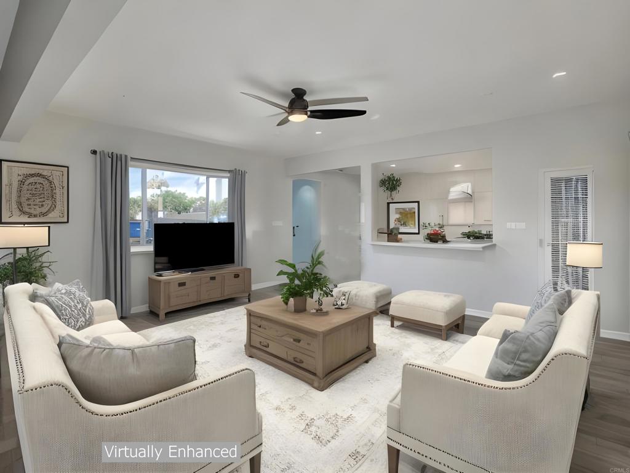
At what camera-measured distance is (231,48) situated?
2.50 metres

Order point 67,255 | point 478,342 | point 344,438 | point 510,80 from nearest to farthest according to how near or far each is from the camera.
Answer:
point 344,438 → point 478,342 → point 510,80 → point 67,255

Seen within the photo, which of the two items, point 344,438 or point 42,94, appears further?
point 42,94

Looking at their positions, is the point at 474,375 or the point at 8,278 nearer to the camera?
the point at 474,375

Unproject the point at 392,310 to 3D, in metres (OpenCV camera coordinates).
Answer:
(0.91, 0.88, 3.85)

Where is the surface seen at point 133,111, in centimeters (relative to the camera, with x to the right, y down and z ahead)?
(-219, -151, 392)

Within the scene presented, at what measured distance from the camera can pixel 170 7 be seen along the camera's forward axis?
2.03 meters

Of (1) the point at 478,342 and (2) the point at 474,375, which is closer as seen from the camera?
(2) the point at 474,375

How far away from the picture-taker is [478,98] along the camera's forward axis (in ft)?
11.6

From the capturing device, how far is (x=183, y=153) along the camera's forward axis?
5211 mm

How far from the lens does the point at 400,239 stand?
568cm

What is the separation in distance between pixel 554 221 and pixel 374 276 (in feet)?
8.66

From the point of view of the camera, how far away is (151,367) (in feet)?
4.16

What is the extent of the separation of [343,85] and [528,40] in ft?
4.96

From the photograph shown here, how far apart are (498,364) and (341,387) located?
1.36 meters

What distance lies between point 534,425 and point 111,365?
1616 millimetres

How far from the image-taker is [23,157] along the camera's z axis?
12.4 ft

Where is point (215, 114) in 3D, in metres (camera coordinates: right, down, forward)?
(-1.24, -1.52, 4.05)

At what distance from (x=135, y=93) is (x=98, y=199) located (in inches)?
64.8

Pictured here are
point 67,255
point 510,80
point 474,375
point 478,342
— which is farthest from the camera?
point 67,255

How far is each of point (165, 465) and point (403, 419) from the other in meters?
1.05

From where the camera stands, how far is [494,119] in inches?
167

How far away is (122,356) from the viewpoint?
1224 mm
